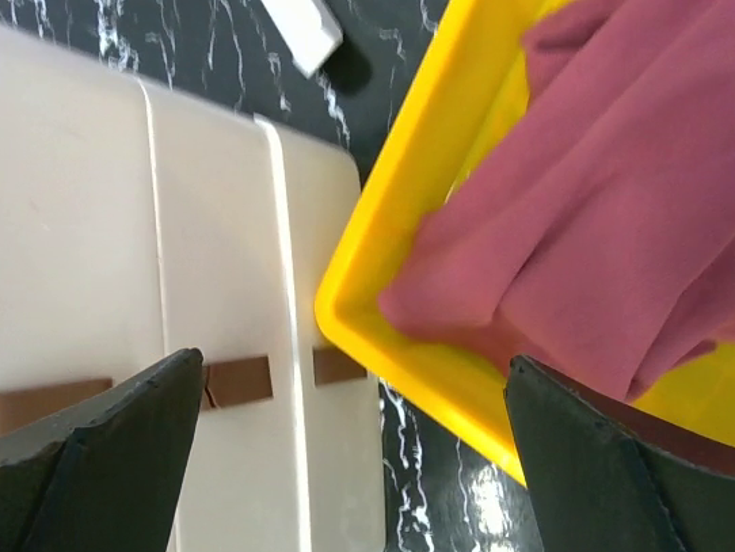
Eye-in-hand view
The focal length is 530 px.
how far between point (522, 324) and point (319, 31)
[cm] Use a full sentence.
Answer: Taking depth into account, point (522, 324) and point (319, 31) are 22cm apart.
Which one is more distant from the lens: point (464, 91) or point (534, 379)? Use a full sentence.
Answer: Between point (464, 91) and point (534, 379), the object deeper in the scene is point (464, 91).
What's nearer the camera in this picture, point (319, 31) or point (522, 324)? Use a full sentence.
Answer: Of point (319, 31) and point (522, 324), nearest the camera position is point (522, 324).
How far is it from point (464, 91) over to point (193, 293)? [cm] Use a full sentence.
Answer: The straight-line distance between point (464, 91) and point (193, 293) is 16cm.
